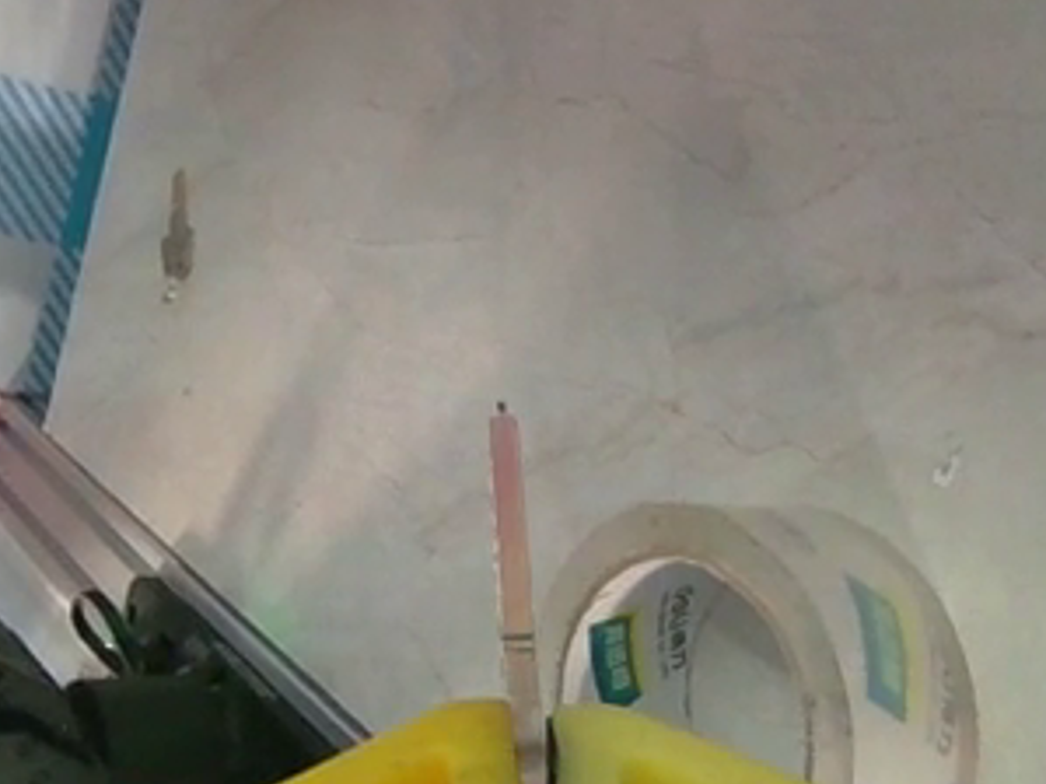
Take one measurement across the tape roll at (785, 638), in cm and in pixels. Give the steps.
True span: about 10.2 cm
Edges: (566, 563), (975, 708)
Span in the image = sqrt((975 - 566)^2 + (708 - 563)^2) = 434 px
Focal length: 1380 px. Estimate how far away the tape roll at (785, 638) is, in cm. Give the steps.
Depth = focal length * true span / span in the image = 1380 * 10.2 / 434 = 32.4 cm
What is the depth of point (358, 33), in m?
0.55
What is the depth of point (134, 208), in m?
0.69
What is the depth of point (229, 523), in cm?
57.1
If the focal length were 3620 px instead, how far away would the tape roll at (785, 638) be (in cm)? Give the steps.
Depth = focal length * true span / span in the image = 3620 * 10.2 / 434 = 85.1 cm
